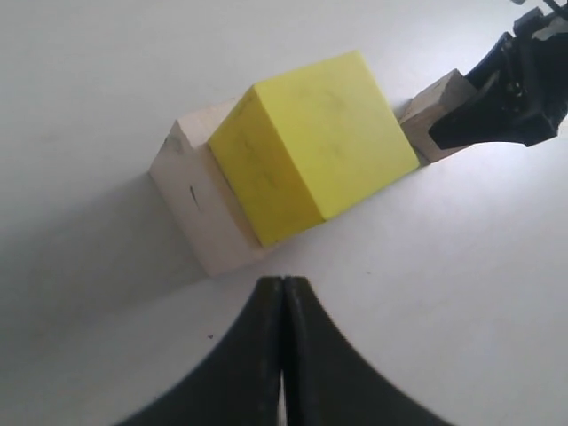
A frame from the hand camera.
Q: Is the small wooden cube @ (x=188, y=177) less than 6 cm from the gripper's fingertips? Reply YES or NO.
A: NO
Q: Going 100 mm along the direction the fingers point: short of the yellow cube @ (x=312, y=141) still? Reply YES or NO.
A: NO
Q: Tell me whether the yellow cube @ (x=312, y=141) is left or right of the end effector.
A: Right
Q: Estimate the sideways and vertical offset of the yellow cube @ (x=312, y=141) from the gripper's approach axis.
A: 1.0 cm right / 3.1 cm up
